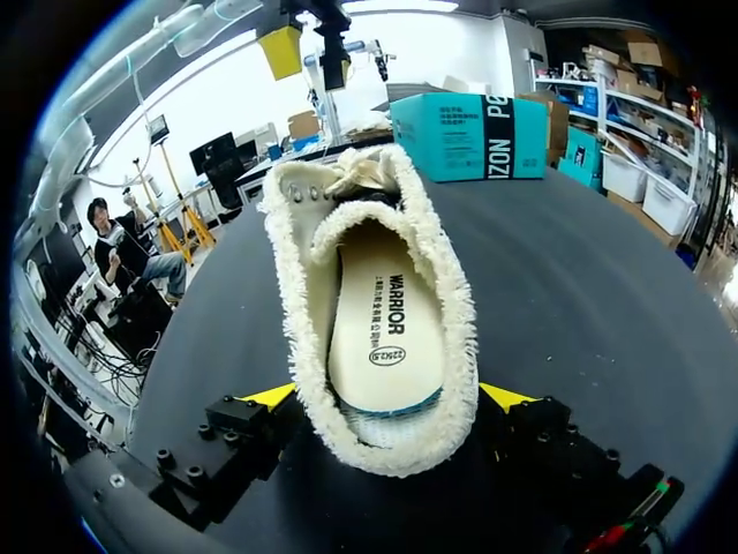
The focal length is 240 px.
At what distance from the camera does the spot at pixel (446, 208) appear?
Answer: 27.0 cm.
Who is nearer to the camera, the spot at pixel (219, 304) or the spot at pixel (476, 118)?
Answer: The spot at pixel (219, 304).
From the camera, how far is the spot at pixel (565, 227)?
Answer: 21.5 cm.
